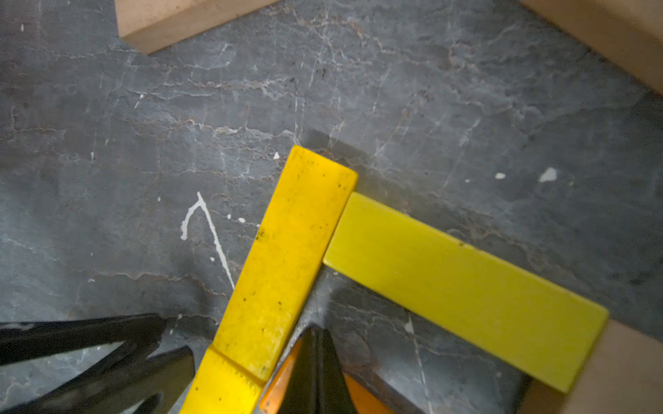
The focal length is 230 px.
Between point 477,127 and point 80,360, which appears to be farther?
point 80,360

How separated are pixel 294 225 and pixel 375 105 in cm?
6.0

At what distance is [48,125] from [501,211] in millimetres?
247

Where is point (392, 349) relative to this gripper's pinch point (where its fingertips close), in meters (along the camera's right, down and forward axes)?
(0.031, 0.006, 0.004)

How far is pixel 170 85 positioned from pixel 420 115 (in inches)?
4.97

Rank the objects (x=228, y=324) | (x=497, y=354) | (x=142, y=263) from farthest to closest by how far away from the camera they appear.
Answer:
1. (x=142, y=263)
2. (x=228, y=324)
3. (x=497, y=354)

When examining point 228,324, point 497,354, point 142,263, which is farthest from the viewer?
point 142,263

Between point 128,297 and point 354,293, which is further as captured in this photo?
point 128,297

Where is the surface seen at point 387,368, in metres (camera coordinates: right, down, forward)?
(0.029, 0.065, 0.100)

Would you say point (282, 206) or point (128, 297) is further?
point (128, 297)

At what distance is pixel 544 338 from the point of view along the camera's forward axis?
7.7cm

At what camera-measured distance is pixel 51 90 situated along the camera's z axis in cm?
14.1

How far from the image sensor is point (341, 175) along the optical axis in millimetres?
90

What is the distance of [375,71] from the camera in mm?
102

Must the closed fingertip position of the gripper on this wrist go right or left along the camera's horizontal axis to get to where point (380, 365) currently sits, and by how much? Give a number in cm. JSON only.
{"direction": "right", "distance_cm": 2.6}

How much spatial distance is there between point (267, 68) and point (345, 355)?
129 mm

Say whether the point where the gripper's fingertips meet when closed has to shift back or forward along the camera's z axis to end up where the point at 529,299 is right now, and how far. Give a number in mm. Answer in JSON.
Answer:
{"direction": "back", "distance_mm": 18}

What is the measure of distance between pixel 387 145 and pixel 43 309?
8.57 inches

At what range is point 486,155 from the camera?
9.3cm

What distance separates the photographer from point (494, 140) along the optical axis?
0.303ft

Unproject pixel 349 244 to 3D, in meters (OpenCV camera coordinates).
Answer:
(0.012, 0.013, 0.090)

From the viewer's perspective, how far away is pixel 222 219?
0.116m

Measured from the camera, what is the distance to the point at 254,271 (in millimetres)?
97

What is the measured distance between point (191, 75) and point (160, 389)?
136mm

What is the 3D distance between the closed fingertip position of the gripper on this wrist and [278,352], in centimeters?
1.8

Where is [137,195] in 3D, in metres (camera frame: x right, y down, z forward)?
(-0.099, -0.006, 0.127)

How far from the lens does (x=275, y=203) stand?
0.096m
